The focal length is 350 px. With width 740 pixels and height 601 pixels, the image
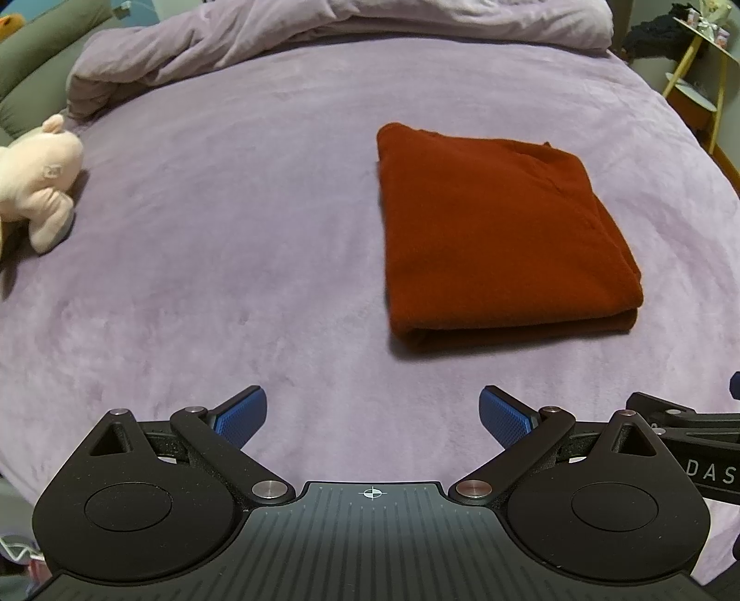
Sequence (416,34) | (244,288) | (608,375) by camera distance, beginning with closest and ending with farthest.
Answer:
(608,375) → (244,288) → (416,34)

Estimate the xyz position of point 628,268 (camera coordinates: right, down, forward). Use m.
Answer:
(0.229, -0.034, 0.244)

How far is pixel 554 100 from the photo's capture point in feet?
1.472

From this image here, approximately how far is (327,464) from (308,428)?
0.032 metres

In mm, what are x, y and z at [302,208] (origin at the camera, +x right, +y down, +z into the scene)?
(-75, -109, 368)

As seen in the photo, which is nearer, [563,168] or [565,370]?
[565,370]

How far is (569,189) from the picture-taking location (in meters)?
0.299

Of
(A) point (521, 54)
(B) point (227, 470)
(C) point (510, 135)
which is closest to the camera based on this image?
(B) point (227, 470)

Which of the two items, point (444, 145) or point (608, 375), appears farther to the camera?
point (444, 145)

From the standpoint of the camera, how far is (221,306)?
31.8 cm

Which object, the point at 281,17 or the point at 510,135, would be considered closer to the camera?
the point at 510,135

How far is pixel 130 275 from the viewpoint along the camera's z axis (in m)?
0.353

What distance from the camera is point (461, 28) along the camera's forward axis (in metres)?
0.592

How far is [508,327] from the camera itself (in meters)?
0.276

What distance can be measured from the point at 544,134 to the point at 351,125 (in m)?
0.276

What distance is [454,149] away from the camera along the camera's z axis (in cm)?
34.1

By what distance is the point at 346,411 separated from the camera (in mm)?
261

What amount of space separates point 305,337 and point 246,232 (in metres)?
0.150

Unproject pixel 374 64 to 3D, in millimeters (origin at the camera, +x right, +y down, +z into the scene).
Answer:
(8, -466, 548)

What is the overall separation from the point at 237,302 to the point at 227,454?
0.877 feet

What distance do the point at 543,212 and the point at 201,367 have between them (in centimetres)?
34.4

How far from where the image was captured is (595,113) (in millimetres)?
426

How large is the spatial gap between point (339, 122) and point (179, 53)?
2.156 feet
